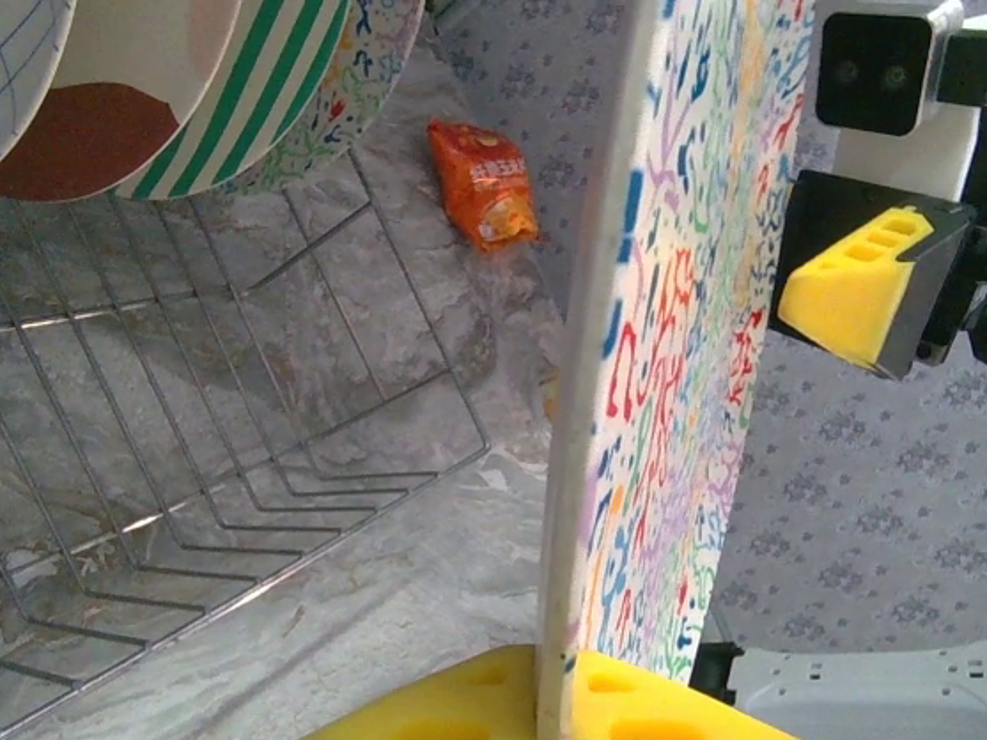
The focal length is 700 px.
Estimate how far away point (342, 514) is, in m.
0.486
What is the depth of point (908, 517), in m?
0.760
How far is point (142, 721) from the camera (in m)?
0.351
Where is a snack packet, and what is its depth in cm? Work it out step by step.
Position in the image: (482, 169)
Opposite edges: (471, 127), (499, 248)
Apparent size = √((499 - 471)² + (248 - 127)²) = 124 px
Physical size ≈ 12.3 cm
Depth = focal length · physical size / apparent size = 700 · 12.3 / 124 = 69.4 cm
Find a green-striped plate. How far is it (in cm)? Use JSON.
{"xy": [286, 39], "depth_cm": 32.6}
